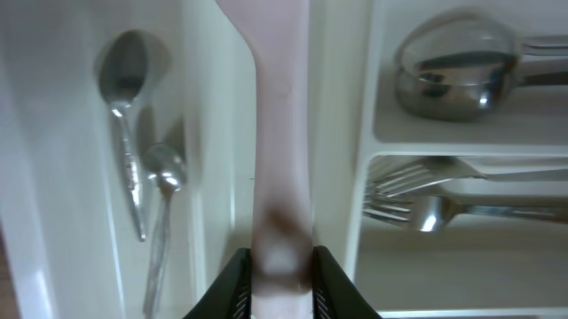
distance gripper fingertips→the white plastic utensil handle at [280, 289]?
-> 8 mm
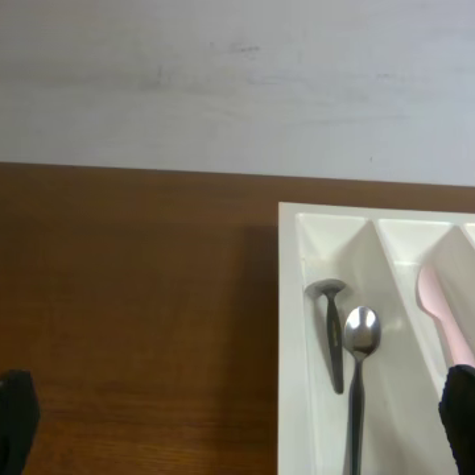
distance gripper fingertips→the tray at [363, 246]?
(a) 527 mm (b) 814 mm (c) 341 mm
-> c
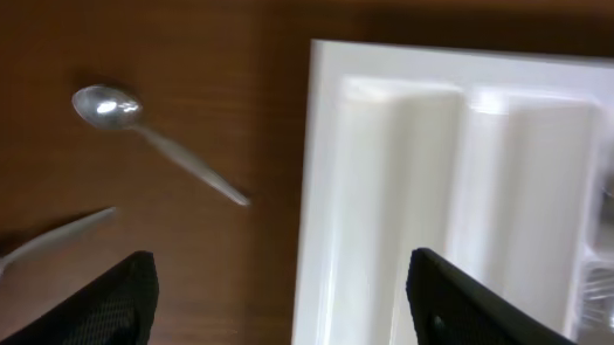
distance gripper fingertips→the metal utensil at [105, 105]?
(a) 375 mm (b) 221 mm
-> b
